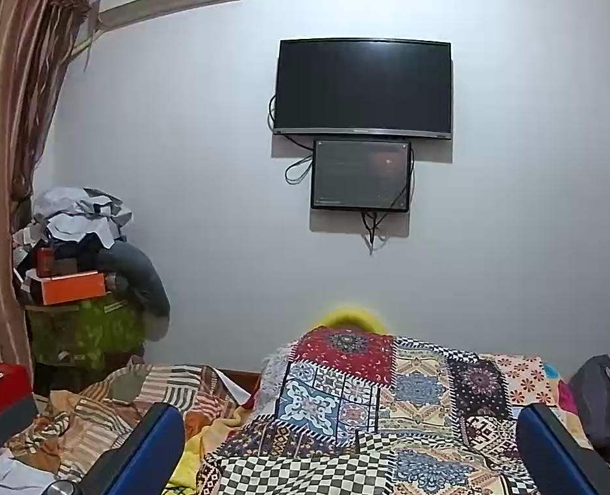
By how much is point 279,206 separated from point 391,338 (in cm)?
87.4

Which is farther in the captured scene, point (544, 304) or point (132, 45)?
point (132, 45)

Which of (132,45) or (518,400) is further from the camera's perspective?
(132,45)

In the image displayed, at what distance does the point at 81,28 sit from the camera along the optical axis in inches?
72.59

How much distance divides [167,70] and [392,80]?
109.1cm

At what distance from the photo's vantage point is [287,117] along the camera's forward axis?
5.302 ft

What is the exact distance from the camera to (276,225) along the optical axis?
172.9 cm

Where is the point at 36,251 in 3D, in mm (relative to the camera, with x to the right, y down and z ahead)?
(-1208, -20, 1496)

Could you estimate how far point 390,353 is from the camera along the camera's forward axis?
96.9cm

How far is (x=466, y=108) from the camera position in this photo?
1.539m

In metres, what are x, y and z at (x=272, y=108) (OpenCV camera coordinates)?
(-0.151, -0.618, 1.692)

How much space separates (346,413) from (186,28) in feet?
6.212

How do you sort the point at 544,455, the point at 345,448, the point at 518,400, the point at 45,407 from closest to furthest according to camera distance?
the point at 544,455
the point at 345,448
the point at 518,400
the point at 45,407

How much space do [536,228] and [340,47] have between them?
1146mm

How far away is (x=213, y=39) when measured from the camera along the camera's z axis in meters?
1.725

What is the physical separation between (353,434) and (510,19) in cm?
183.3

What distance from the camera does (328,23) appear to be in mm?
1620

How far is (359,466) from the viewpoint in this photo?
495 mm

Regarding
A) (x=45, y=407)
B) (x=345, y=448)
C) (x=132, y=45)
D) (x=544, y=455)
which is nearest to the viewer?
(x=544, y=455)

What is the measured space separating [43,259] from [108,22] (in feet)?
4.449

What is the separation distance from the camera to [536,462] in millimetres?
87

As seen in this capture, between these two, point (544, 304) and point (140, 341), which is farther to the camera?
point (140, 341)

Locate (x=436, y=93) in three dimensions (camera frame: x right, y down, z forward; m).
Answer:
(0.519, -0.645, 1.494)
